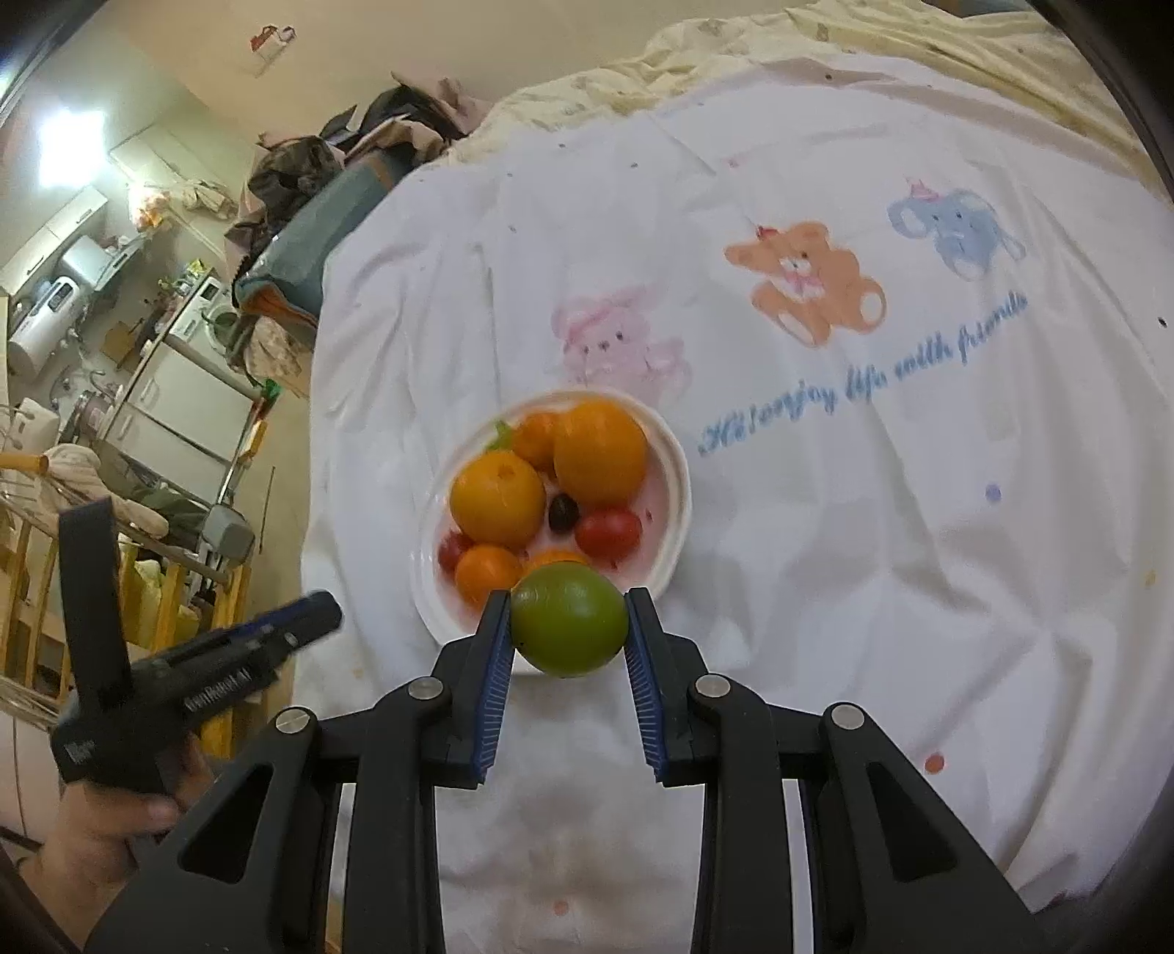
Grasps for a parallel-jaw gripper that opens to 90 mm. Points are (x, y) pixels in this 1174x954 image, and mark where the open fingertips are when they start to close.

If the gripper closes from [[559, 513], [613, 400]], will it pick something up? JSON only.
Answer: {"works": true}

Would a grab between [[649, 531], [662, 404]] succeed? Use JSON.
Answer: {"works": false, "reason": "slips"}

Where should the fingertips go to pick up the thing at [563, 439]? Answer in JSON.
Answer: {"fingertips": [[544, 476], [666, 443]]}

